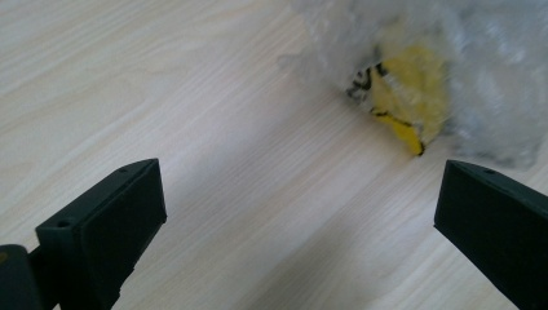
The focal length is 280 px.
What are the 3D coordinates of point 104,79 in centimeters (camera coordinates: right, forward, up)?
(-10.7, 17.5, 4.8)

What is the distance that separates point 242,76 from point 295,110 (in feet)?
0.132

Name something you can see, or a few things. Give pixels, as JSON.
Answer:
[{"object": "crumpled wrapper", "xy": [453, 71]}]

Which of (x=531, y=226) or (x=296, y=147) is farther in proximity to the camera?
(x=296, y=147)

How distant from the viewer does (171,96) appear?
6.73 inches

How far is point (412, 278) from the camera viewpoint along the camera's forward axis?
0.449 ft

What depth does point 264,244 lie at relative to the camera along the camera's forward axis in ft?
0.467

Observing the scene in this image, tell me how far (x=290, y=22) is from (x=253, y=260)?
15.2 centimetres

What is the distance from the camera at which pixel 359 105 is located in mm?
167

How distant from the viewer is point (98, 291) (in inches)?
2.39

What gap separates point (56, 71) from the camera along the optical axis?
0.583 ft

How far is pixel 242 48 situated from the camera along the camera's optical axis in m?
0.182

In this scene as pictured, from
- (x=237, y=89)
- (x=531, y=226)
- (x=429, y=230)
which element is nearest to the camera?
(x=531, y=226)

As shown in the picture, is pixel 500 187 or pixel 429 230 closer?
pixel 500 187

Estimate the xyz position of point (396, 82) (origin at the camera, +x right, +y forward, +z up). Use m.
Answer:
(0.064, 0.146, 0.038)

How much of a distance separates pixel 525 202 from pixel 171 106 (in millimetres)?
164

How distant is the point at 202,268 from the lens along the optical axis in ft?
0.456

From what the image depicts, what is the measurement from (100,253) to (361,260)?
0.117m
